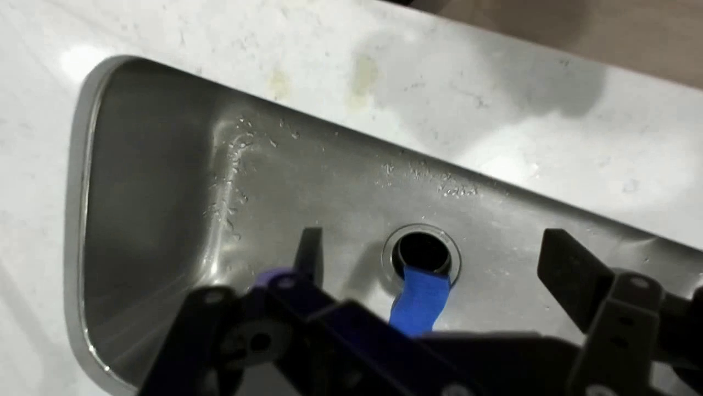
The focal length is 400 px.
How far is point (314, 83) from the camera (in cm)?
31.9
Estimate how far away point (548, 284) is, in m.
0.150
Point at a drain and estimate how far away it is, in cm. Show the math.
Pixel: (420, 246)
Endpoints: (381, 259), (458, 251)
Size in the image = √((458 - 381)² + (259 - 251)²) = 77 px
Real size ≈ 11.3 cm
Depth = focal length × real size / size in the image = 400 × 11.3 / 77 = 58.7 cm
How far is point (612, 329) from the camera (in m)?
0.089
